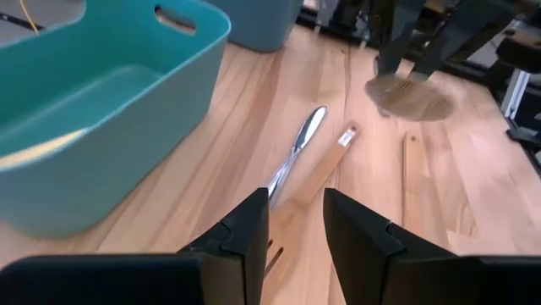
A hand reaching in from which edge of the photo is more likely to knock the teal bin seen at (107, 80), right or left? Left
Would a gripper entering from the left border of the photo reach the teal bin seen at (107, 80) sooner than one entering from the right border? Yes
